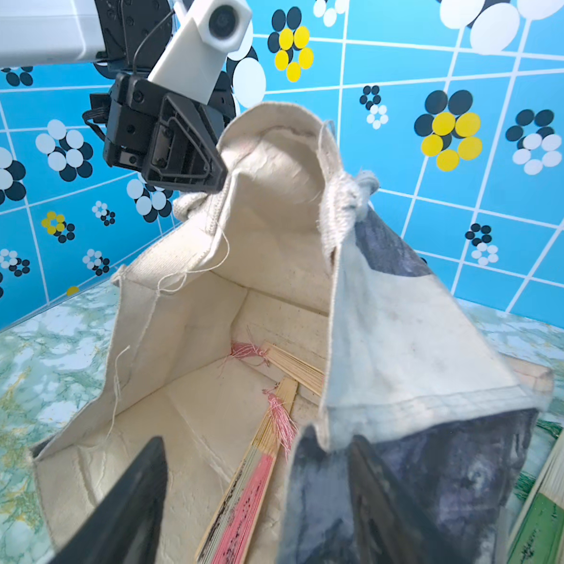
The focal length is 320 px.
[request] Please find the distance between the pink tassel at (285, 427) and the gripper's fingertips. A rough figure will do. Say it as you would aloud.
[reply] three hundred nineteen millimetres
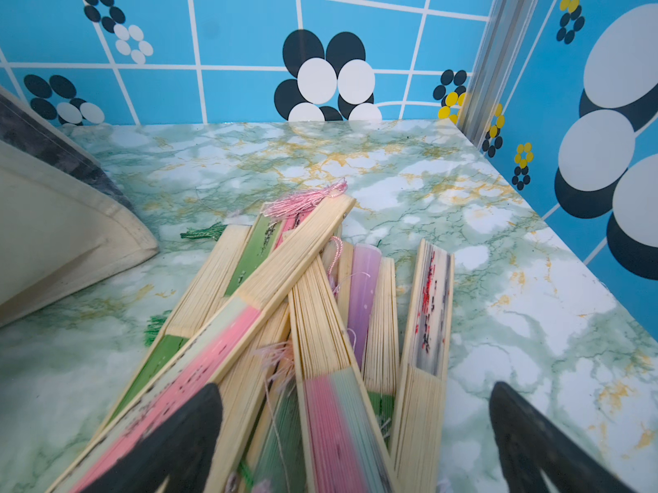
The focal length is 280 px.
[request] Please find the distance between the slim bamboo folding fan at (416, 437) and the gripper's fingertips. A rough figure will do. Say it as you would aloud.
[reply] eighty-three millimetres
